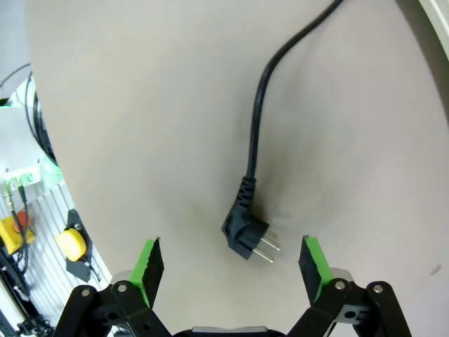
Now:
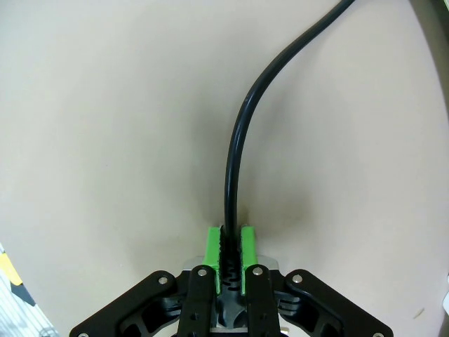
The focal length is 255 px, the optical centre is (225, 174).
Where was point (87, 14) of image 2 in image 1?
[154, 26]
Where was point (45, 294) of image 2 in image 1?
[112, 244]
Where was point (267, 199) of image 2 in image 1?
[290, 149]
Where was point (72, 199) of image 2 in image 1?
[146, 157]
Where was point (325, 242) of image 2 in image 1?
[338, 184]
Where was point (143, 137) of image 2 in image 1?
[201, 109]
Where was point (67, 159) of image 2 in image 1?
[144, 127]
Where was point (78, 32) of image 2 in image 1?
[149, 39]
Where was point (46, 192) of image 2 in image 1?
[125, 154]
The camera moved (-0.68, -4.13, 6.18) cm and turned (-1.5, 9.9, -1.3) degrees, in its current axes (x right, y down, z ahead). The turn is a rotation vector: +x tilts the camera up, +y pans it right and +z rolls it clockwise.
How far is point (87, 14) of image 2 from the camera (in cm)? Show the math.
Same point in image 1: (154, 26)
Lens distortion: too large to triangulate
Depth by eye ≈ 12.8 cm
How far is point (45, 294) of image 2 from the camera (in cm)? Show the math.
Same point in image 1: (112, 244)
Lens distortion: too large to triangulate
Depth by eye ≈ 17.1 cm
